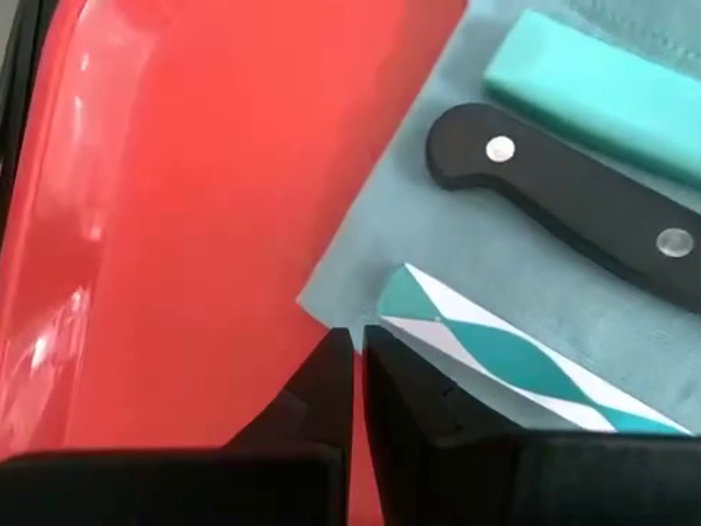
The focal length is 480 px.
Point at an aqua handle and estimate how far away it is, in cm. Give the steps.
Pixel: (621, 103)
Edges: (617, 160), (658, 64)
Apparent span = sqrt((658 - 617)^2 + (160 - 64)^2) = 104 px
True span ≈ 2.1 cm
Distance from the camera = focal length * true span / apparent span = 480 * 2.1 / 104 = 9.7 cm
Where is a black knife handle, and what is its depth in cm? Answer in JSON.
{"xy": [592, 206], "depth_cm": 9.9}
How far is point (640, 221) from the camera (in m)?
0.097
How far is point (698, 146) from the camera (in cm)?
9.6
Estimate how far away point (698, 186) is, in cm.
9.8
